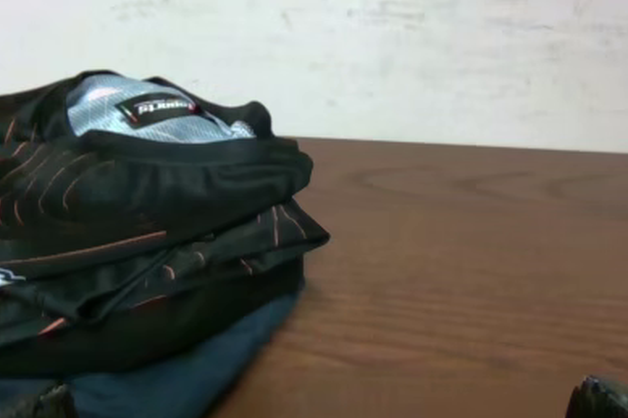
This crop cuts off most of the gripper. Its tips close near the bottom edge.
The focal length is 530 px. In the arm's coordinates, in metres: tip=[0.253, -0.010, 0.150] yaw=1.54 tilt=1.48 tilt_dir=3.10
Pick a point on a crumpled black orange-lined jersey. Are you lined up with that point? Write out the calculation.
Crumpled black orange-lined jersey: at (47, 236)
Where the gripper would land if it went straight down: below the picture
Error right in the picture ~ -0.117 m
Error up in the picture ~ 0.128 m
Picture right, in the arm's axes = (cos(yaw), sin(yaw)) = (cos(1.54), sin(1.54)) = (0.031, 1.000)
Picture up, in the arm's axes = (-sin(yaw), cos(yaw)) = (-1.000, 0.031)
Move = error right * picture right + error up * picture up = -0.117 * (0.031, 1.000) + 0.128 * (-1.000, 0.031) = (-0.132, -0.113) m
Goal = tip + move = (0.253, -0.010) + (-0.132, -0.113) = (0.121, -0.123) m
Distance to move = sqrt((-0.132)**2 + (-0.113)**2) = 0.174 m
Lined up (within 0.02 m)? 0.174 >= 0.02, so no
